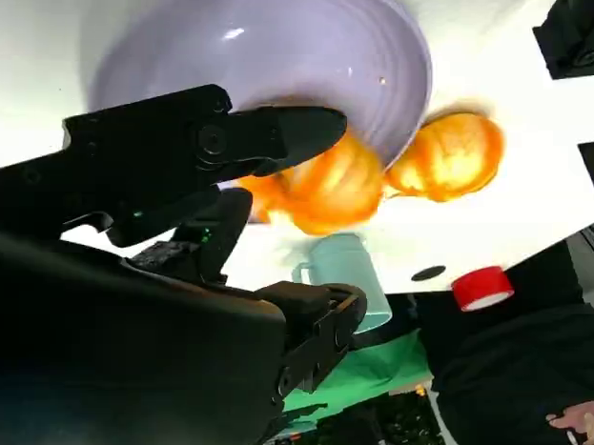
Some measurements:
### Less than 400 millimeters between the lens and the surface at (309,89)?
yes

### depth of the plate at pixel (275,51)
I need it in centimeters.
20.3 centimeters

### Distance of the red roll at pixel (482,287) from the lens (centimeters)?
65.1 centimeters

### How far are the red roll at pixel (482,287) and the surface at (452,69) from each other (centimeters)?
51.1 centimeters

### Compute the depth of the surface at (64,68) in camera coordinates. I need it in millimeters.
189 millimeters

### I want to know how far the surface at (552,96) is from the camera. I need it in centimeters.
28.7 centimeters

